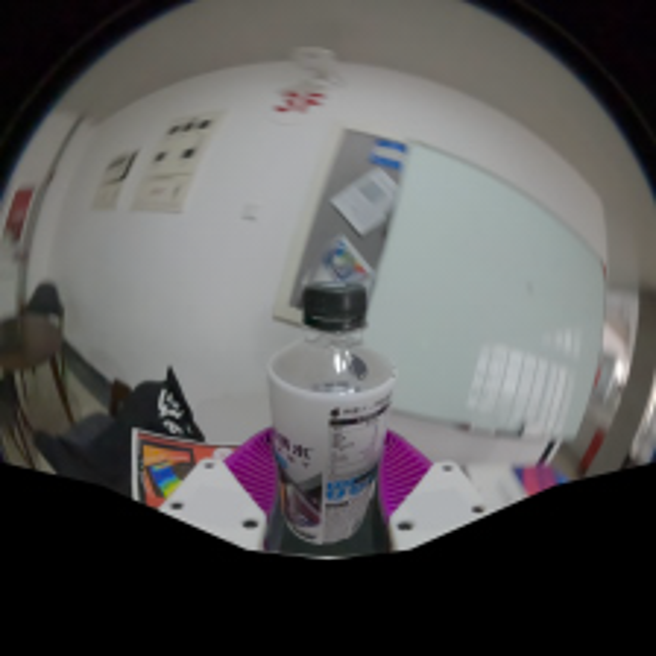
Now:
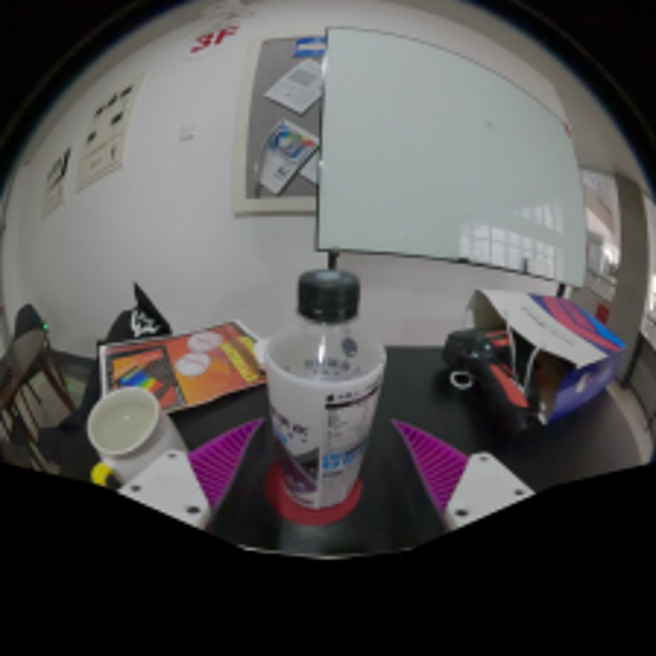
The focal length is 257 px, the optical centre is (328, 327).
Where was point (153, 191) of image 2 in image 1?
[204, 257]
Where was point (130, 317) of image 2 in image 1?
[158, 394]
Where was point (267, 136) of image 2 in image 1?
[324, 249]
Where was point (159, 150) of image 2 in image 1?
[220, 217]
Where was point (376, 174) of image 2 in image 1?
[412, 337]
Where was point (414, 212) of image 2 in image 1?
[435, 378]
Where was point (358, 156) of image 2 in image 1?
[401, 317]
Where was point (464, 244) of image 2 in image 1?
[471, 410]
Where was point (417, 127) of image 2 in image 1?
[462, 292]
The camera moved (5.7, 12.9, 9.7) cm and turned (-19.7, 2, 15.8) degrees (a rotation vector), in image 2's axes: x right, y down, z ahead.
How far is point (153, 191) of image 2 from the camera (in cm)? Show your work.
Match in image 1: (204, 257)
Lens distortion: too large to triangulate
Depth by eye ≈ 88.5 cm
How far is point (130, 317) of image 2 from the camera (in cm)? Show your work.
Match in image 1: (158, 394)
Lens distortion: too large to triangulate
Depth by eye ≈ 50.4 cm
